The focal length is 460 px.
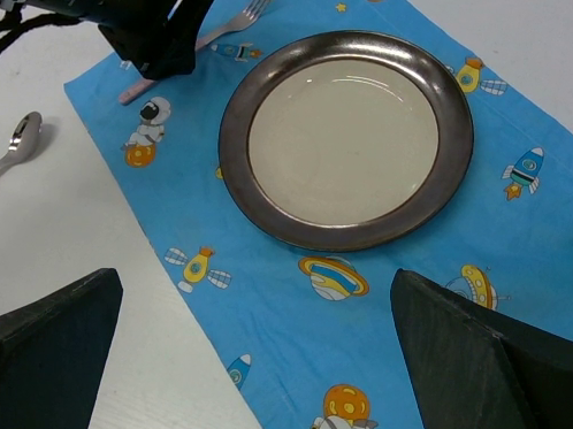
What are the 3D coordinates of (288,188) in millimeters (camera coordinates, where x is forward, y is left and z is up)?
(416, -1, 24)

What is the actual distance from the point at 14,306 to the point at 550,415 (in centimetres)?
47.8

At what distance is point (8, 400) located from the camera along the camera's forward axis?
81 millimetres

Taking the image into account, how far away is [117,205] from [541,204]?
1.268 ft

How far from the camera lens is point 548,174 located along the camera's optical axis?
39.7 cm

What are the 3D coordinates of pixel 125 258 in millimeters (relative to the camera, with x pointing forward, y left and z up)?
(429, 156, -42)

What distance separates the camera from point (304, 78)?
449mm

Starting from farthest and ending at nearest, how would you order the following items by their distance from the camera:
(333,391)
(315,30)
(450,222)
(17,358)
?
(315,30) > (450,222) > (333,391) > (17,358)

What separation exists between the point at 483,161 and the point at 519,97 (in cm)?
7.5

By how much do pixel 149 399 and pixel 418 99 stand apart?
1.174 ft

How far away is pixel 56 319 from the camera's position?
0.328ft

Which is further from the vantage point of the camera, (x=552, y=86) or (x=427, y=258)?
(x=552, y=86)

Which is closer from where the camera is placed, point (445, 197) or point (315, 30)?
point (445, 197)

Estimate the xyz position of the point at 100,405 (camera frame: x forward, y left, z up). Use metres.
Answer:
(0.383, 0.163, -0.167)

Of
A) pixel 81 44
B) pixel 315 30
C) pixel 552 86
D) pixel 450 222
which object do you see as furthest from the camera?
pixel 81 44

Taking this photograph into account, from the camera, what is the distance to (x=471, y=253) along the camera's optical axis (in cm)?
38.1

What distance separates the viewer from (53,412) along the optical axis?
0.098 metres

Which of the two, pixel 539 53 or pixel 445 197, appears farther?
pixel 539 53

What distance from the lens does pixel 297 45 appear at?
446 mm

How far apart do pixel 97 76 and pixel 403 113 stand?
0.347 metres

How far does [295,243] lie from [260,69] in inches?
7.08

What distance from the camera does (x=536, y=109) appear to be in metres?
0.420

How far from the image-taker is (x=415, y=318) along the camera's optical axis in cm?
12.7
